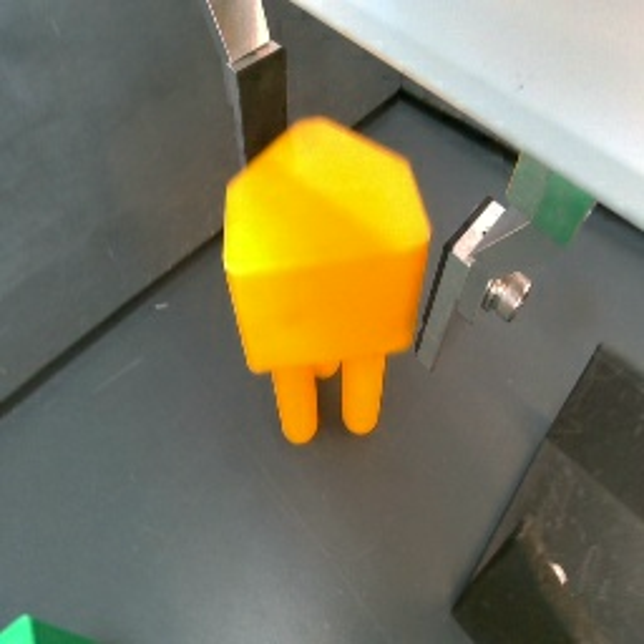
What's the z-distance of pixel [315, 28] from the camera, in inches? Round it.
11
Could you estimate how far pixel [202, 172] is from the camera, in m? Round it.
0.26
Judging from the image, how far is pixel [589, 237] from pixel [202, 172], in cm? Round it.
26
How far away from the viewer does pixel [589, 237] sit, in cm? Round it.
26
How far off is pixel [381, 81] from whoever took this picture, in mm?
329
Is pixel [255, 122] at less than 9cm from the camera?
No
